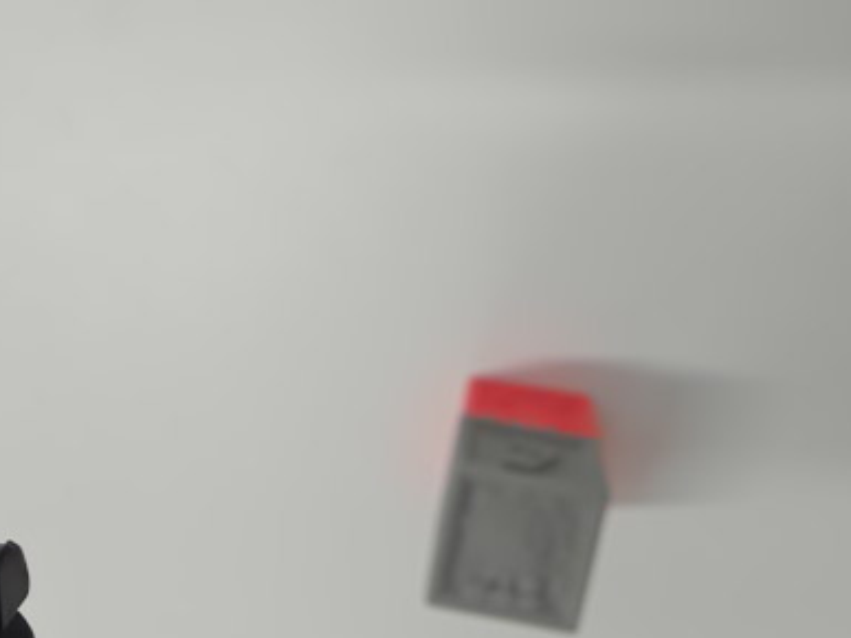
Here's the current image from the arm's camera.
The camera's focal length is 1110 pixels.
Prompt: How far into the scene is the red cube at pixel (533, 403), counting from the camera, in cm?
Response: 46.4 centimeters

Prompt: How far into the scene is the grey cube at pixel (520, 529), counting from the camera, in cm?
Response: 38.3 centimeters

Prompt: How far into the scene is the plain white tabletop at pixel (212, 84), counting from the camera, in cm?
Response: 45.9 centimeters

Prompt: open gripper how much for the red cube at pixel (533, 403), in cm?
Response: 5.3 centimeters

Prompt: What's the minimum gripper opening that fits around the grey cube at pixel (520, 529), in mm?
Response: 54 millimeters

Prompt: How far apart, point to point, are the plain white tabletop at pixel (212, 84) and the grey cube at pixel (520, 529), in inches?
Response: 8.7 inches

